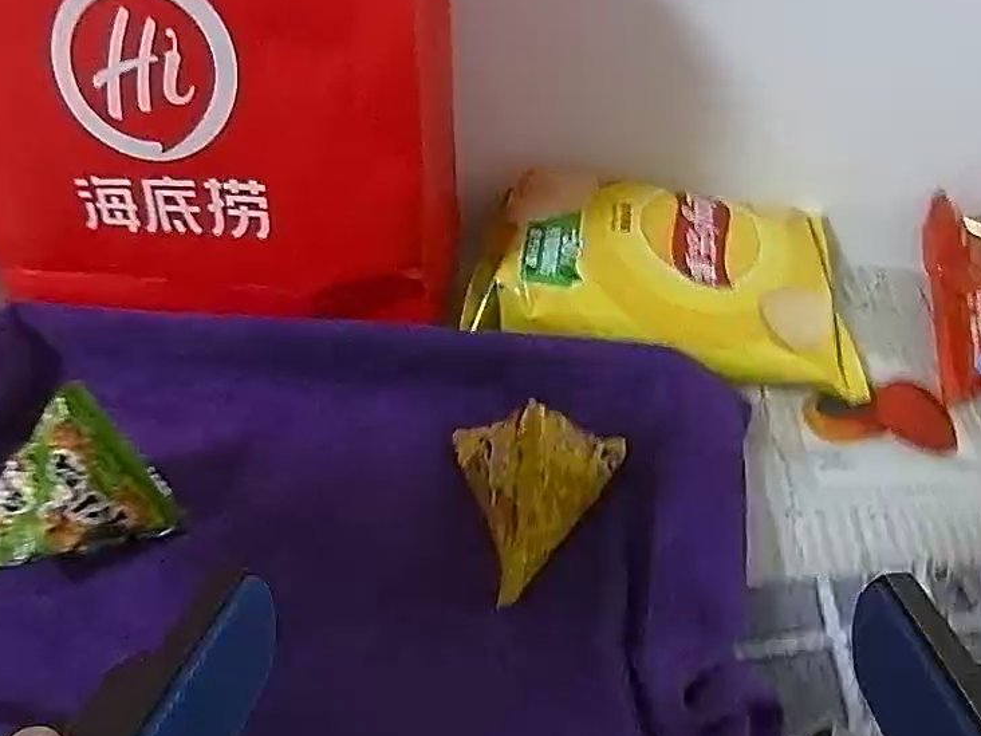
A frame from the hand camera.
Input: Should the operator aim the camera further left or right to push the green packet at (75,488) out of the frame sooner?
Output: right
Input: Moving the large yellow chip bag at (723,283) which way, left or right, would make it less off-centre in the picture?
Output: left
